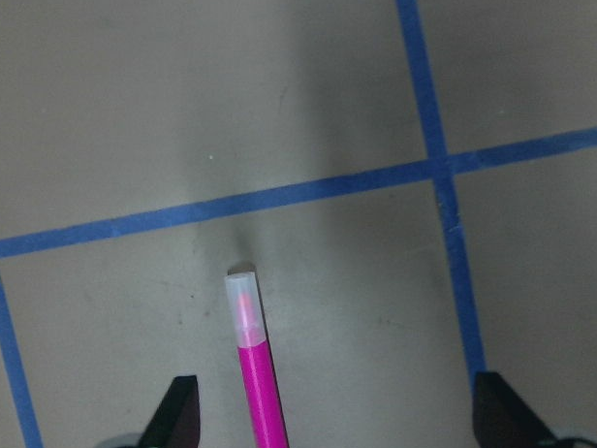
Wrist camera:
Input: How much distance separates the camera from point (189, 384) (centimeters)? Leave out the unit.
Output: 13.8
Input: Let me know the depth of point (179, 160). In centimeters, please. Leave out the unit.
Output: 23.2
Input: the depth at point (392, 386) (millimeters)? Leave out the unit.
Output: 238
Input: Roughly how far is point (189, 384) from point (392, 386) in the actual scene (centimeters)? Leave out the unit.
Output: 13.5
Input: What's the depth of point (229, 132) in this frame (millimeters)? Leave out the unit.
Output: 230
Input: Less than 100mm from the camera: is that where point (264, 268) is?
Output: No
